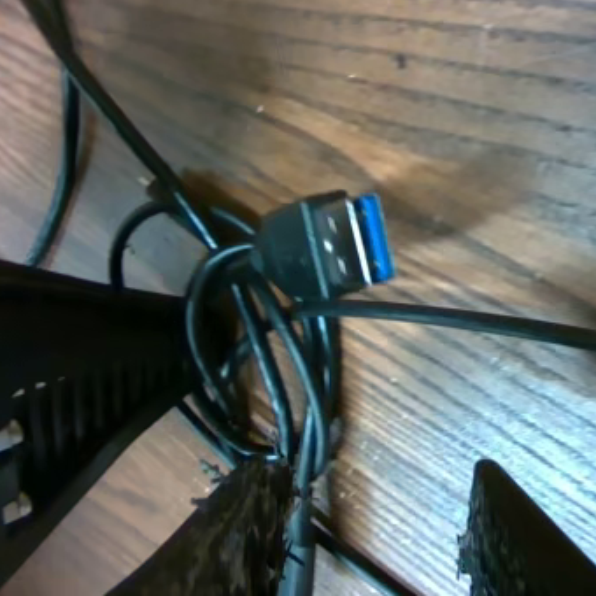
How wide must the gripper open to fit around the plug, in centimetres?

1.9 cm.

